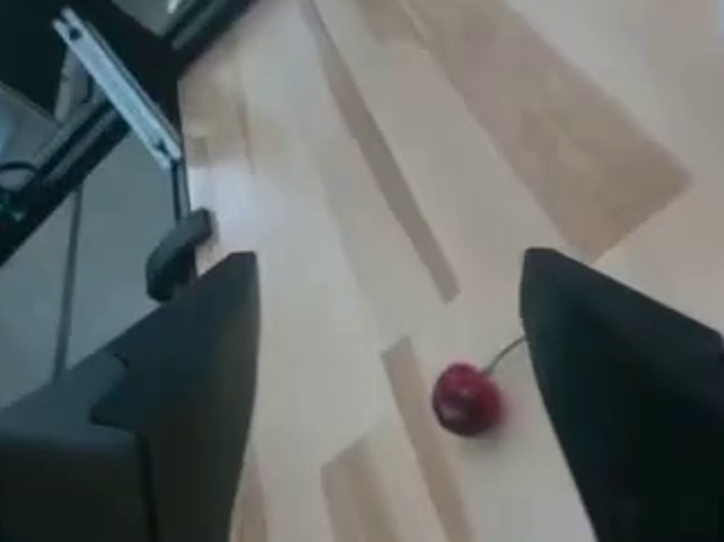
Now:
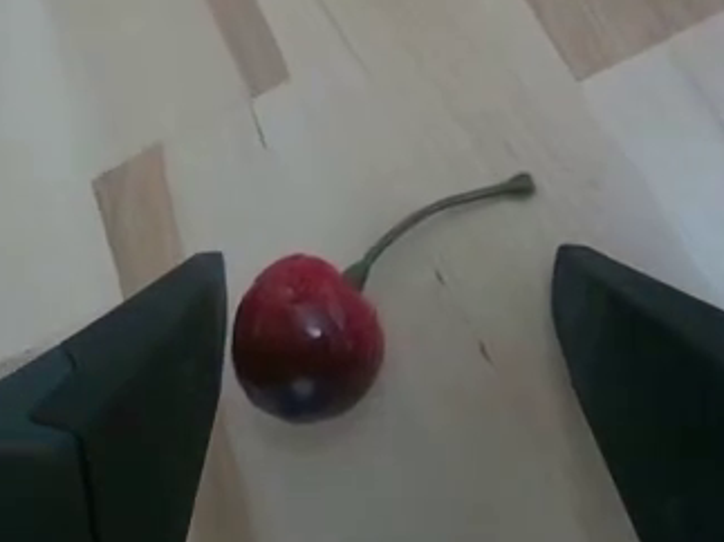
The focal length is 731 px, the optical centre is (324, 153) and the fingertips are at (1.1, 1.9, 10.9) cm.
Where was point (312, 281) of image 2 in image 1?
[464, 372]
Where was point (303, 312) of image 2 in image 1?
[457, 383]
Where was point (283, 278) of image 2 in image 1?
[452, 371]
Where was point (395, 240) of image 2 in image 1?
[505, 357]
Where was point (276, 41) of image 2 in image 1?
[454, 272]
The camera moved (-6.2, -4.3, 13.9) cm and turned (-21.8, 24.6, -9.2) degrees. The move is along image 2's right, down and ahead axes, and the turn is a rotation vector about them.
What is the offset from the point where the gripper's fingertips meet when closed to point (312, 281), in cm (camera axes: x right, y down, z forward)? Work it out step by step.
In image 1: (464, 372)
Lens distortion: small
With the camera's turn undone = (464, 372) rotated by (21.8, -24.6, 9.2) degrees = (129, 79)
Parallax in y = 79 - 281 = -202 px
Pixels from centre = 79 - 153 = -74 px
Depth = (focal length * move down - pixels from centre * move ahead) / parallax = (731 * (-4.3) - (-74) * 13.9) / (-202) = (-3143.3 - (-1028.6)) / (-202) = -2114.7 / (-202) = 10.5 cm
Right of the camera = (x - centre x) * depth / focal length = (312 - 324) * 10.5 / 731 = -0.2 cm
Down from the camera = (y - centre y) * depth / focal length = (281 - 153) * 10.5 / 731 = 1.8 cm
From the fingertips = (right, down, depth) - fingertips = (-0.2, 1.8, 10.5) - (1.1, 1.9, 10.9) = (-1.3, -0.1, -0.4) cm
Between the fingers? yes
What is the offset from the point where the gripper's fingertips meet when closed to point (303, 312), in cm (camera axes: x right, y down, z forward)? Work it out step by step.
In image 1: (457, 383)
Lens distortion: small
With the camera's turn undone = (457, 383) rotated by (21.8, -24.6, 9.2) degrees = (121, 88)
Parallax in y = 88 - 312 = -224 px
Pixels from centre = 88 - 153 = -65 px
Depth = (focal length * move down - pixels from centre * move ahead) / parallax = (731 * (-4.3) - (-65) * 13.9) / (-224) = (-3143.3 - (-903.5)) / (-224) = -2239.8 / (-224) = 10.0 cm
Right of the camera = (x - centre x) * depth / focal length = (303 - 324) * 10.0 / 731 = -0.3 cm
Down from the camera = (y - centre y) * depth / focal length = (312 - 153) * 10.0 / 731 = 2.2 cm
From the fingertips = (right, down, depth) - fingertips = (-0.3, 2.2, 10.0) - (1.1, 1.9, 10.9) = (-1.4, 0.3, -0.9) cm
Between the fingers? yes
